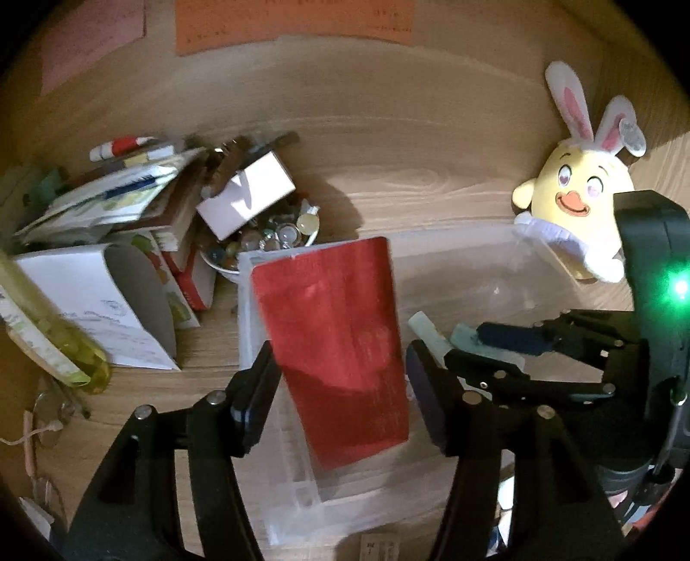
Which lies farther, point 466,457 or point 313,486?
point 313,486

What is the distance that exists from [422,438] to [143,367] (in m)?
0.238

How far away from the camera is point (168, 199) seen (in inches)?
5.47

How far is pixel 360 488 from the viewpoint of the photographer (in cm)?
13.3

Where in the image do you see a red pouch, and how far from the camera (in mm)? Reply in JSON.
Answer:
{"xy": [337, 345], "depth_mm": 105}

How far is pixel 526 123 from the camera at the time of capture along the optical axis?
230 mm

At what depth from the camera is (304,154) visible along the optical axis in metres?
0.233

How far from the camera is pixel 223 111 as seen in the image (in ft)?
0.593

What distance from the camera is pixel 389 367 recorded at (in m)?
0.112

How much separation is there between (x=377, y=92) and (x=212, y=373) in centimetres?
28.2

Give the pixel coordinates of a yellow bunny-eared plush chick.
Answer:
[574, 207]

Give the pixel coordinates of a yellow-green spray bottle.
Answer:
(52, 337)

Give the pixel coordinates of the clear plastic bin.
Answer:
[453, 235]

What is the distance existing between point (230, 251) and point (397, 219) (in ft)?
0.654

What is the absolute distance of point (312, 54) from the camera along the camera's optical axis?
161 millimetres

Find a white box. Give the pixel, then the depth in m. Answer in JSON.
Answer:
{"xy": [250, 194], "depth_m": 0.176}

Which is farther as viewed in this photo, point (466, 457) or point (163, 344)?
point (163, 344)

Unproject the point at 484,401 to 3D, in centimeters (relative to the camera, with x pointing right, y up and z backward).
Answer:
(4.5, -4.0, -7.1)

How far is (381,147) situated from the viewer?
0.242 metres

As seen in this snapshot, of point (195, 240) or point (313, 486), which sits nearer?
point (313, 486)

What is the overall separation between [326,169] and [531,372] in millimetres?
277

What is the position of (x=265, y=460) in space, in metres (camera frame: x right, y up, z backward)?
(-0.054, -0.122, -0.143)
